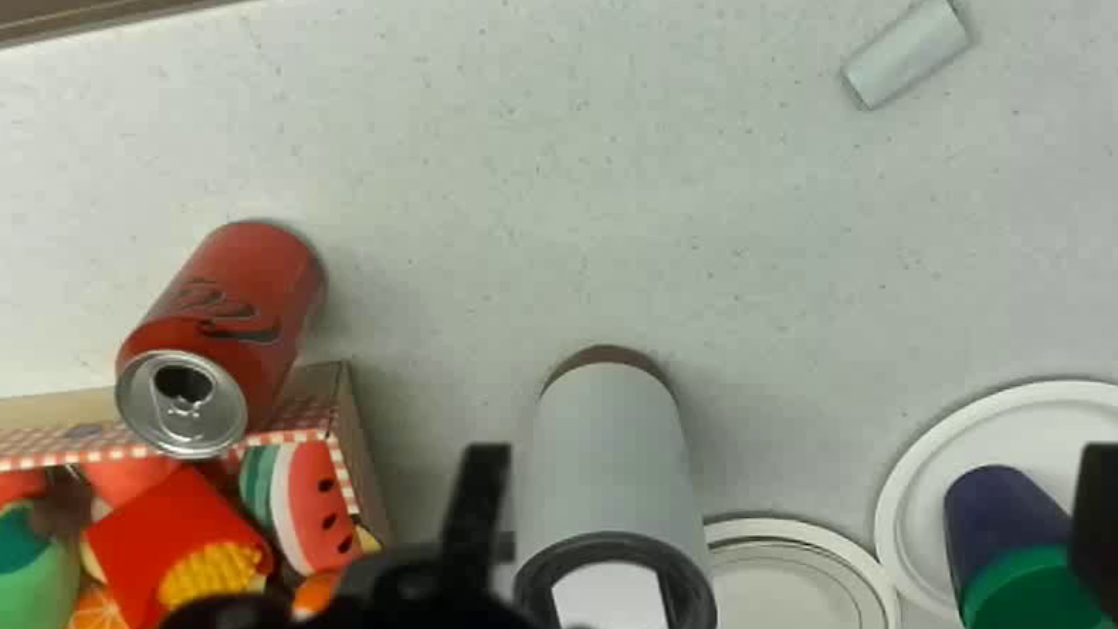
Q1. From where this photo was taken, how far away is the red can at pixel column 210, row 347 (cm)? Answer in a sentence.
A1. The red can at pixel column 210, row 347 lies at roughly 42.9 centimetres from the camera.

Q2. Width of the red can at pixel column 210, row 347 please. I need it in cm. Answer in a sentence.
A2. The width of the red can at pixel column 210, row 347 is 6.5 centimetres.

